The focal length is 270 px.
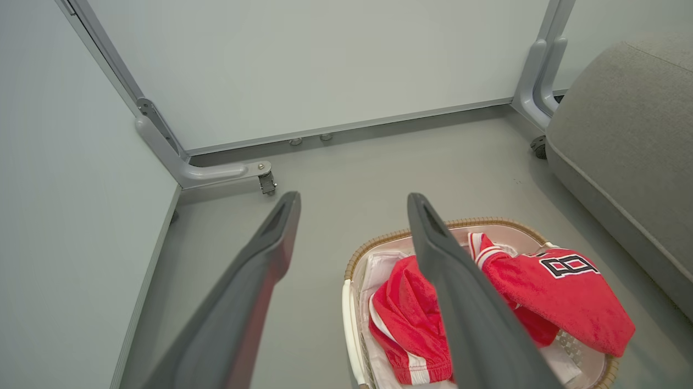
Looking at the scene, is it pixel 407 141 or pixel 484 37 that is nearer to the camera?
pixel 484 37

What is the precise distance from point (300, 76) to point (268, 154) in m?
0.267

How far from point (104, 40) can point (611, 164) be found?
0.952m

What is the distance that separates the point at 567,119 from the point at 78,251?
0.838m

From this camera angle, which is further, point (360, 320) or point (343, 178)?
point (343, 178)

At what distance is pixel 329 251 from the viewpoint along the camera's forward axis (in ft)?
1.858

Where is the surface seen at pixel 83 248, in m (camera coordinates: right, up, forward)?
(-0.356, -0.074, 0.350)

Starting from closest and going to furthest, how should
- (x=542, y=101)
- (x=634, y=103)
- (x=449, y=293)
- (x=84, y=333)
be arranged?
(x=449, y=293)
(x=84, y=333)
(x=634, y=103)
(x=542, y=101)

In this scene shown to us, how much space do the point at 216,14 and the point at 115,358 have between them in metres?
0.601

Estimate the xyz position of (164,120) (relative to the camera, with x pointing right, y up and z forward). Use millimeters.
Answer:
(-435, 178, 627)

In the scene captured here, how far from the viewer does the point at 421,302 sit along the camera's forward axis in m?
0.328

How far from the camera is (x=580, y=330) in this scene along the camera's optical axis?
0.913 feet

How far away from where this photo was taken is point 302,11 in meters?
0.519

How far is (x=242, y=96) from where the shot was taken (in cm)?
62.2

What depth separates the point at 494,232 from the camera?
41.5 cm

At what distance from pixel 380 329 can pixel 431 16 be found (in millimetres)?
620

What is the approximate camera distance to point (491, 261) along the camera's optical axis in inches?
13.07

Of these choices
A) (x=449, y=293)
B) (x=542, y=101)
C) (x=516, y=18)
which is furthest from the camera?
(x=542, y=101)

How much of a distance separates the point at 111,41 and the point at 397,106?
0.641 metres

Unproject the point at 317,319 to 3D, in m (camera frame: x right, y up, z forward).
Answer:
(-0.050, -0.221, 0.480)

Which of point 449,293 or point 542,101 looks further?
point 542,101

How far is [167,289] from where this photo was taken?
21.23 inches

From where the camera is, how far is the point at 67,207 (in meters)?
0.335
